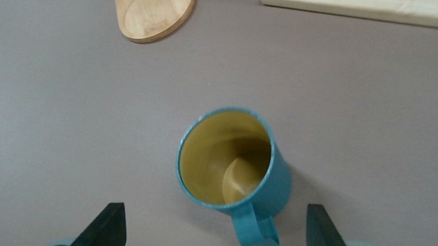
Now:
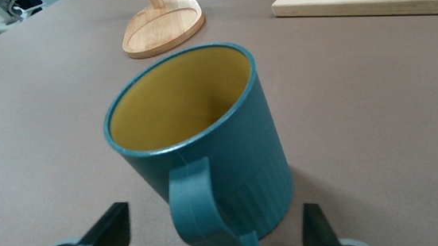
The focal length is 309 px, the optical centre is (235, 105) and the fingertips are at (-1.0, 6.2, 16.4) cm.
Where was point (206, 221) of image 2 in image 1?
[257, 241]
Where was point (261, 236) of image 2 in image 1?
[273, 215]
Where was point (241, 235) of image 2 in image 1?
[263, 219]
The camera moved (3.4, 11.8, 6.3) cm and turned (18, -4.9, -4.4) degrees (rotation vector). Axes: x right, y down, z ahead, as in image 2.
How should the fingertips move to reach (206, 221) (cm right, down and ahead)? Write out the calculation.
Same point in image 1: (257, 241)
Lens distortion: small
Corrected for the turn = (257, 241) rotated by (-18, 4.9, 4.4) degrees = (275, 386)
Shift in y = 386 − 221 = 165 px
Pixels from centre = 386 − 105 = 281 px
Depth = (focal length × move down − pixels from centre × move ahead) / shift = (309 × 11.8 − 281 × 6.3) / 165 = (3646.2 − 1770.3) / 165 = 1875.9 / 165 = 11.4 cm
Right of the camera = (x − centre x) × depth / focal length = (206 − 235) × 11.4 / 309 = -1.1 cm
Down from the camera = (y − centre y) × depth / focal length = (221 − 105) × 11.4 / 309 = 4.3 cm
From the fingertips = (right, down, depth) − fingertips = (-1.1, 4.3, 11.4) − (-1.0, 6.2, 16.4) = (-0.1, -1.9, -5.0) cm
Would closing now pinch that exact spot? no
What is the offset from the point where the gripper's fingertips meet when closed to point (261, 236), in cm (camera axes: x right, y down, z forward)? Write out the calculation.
Same point in image 1: (273, 215)
Lens distortion: small
Corrected for the turn = (273, 215) rotated by (-18, 4.9, 4.4) degrees = (296, 350)
Shift in y = 350 − 236 = 114 px
Pixels from centre = 350 − 105 = 245 px
Depth = (focal length × move down − pixels from centre × move ahead) / shift = (309 × 11.8 − 245 × 6.3) / 114 = (3646.2 − 1543.5) / 114 = 2102.7 / 114 = 18.4 cm
Right of the camera = (x − centre x) × depth / focal length = (261 − 235) × 18.4 / 309 = 1.5 cm
Down from the camera = (y − centre y) × depth / focal length = (236 − 105) × 18.4 / 309 = 7.8 cm
From the fingertips = (right, down, depth) − fingertips = (1.5, 7.8, 18.4) − (-1.0, 6.2, 16.4) = (2.5, 1.6, 2.0) cm
Would closing now pinch that exact spot? no
